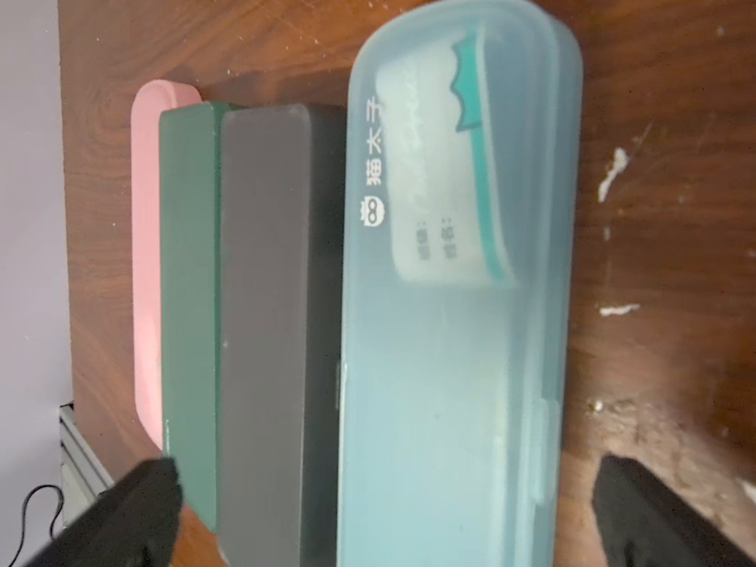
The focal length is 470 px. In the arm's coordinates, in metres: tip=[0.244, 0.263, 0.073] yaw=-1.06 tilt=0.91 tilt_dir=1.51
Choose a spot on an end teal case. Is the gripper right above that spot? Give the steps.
End teal case: at (465, 79)
Spot straight below the gripper: (508, 429)
Gap right in the image ≈ -0.011 m
Gap up in the image ≈ 0.086 m
Image right, in the arm's axes = (cos(yaw), sin(yaw)) = (cos(-1.06), sin(-1.06)) = (0.489, -0.872)
Image up, in the arm's axes = (-sin(yaw), cos(yaw)) = (0.872, 0.489)
Move = gap right × image right + gap up × image up = -0.011 × (0.489, -0.872) + 0.086 × (0.872, 0.489) = (0.070, 0.052) m
Goal = tip + move = (0.244, 0.263) + (0.070, 0.052) = (0.314, 0.315) m
Distance to move = √(0.070² + 0.052²) = 0.087 m
Lined up (within 0.02 m)? 0.087 ≥ 0.02, so no
